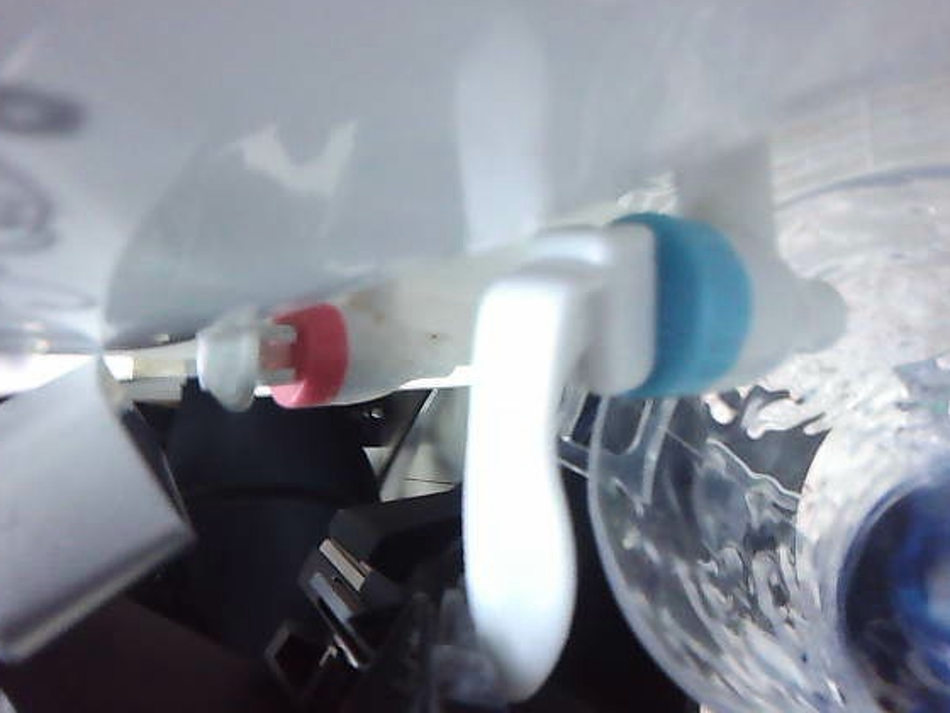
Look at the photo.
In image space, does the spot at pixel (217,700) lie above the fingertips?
No.
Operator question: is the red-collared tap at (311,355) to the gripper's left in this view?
Yes.
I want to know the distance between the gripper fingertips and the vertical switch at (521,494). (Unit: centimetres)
2.3 centimetres.
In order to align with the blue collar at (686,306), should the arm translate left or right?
Right.
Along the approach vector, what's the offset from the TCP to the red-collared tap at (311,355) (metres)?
0.083 metres.
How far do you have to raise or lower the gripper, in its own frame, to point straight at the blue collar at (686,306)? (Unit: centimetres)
3.2 centimetres up.
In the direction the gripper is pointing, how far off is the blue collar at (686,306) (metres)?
0.019 metres.
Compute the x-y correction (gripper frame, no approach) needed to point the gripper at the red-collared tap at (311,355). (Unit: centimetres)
3.7 centimetres to the left and 2.2 centimetres down.
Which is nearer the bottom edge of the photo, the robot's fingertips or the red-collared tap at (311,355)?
The robot's fingertips.
